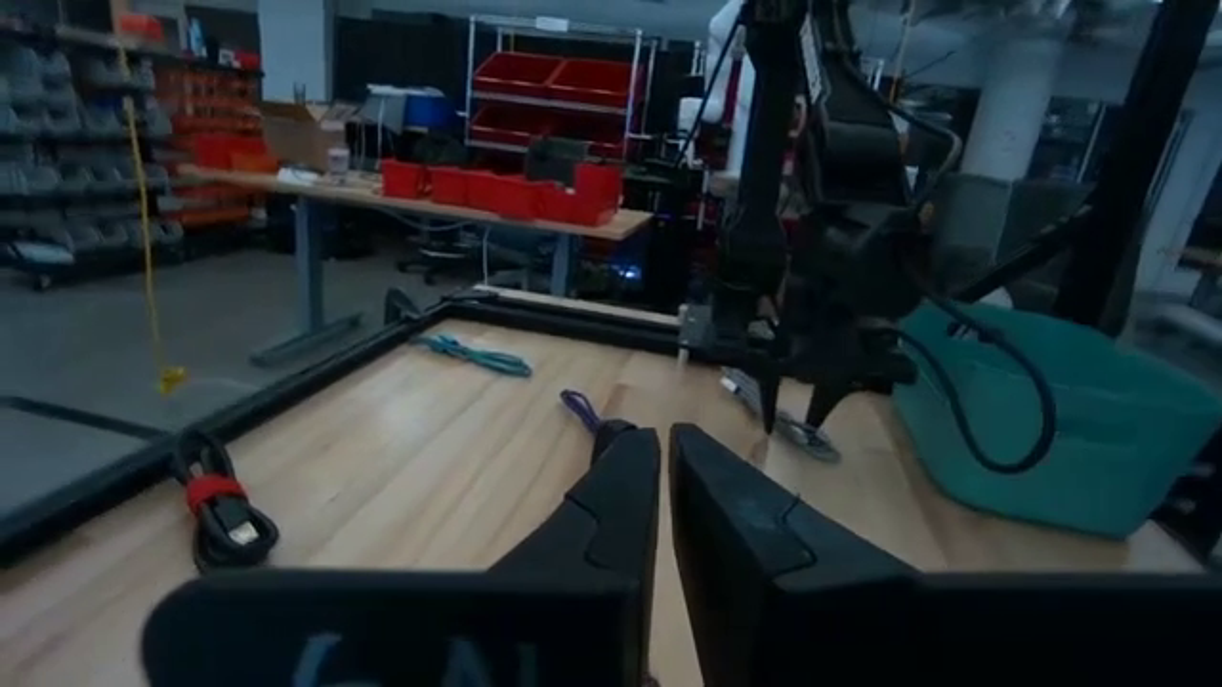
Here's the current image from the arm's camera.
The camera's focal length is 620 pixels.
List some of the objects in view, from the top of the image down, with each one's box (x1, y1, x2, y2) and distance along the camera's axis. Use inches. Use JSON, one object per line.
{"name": "metal shelving rack", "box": [0, 17, 231, 290], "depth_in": 127.0}
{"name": "red plastic bin", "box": [474, 52, 563, 97], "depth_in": 167.5}
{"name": "red plastic bin", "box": [548, 59, 643, 109], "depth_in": 163.1}
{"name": "blue container", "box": [403, 90, 454, 130], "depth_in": 168.0}
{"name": "cardboard box", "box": [260, 101, 359, 172], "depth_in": 103.6}
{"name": "red plastic bin", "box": [470, 105, 552, 147], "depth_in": 170.2}
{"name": "red plastic bin", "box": [548, 113, 624, 158], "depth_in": 163.2}
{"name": "red plastic bin", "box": [193, 134, 233, 170], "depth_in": 104.1}
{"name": "red plastic bin", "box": [229, 135, 269, 156], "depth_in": 105.6}
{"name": "red plastic bin", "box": [382, 158, 428, 198], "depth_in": 90.3}
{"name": "red plastic bin", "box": [573, 162, 622, 206], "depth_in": 85.9}
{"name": "red plastic bin", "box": [430, 168, 472, 206], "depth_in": 89.2}
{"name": "red plastic bin", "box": [472, 174, 550, 221], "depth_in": 87.3}
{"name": "red plastic bin", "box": [538, 183, 617, 227], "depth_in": 86.5}
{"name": "teal plastic bin", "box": [894, 303, 1222, 538], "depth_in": 16.9}
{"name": "teal cable bundle", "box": [412, 334, 533, 378], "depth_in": 27.1}
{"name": "purple cable", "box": [559, 389, 601, 433], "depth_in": 22.8}
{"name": "black cable bundle", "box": [170, 431, 279, 572], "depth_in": 13.3}

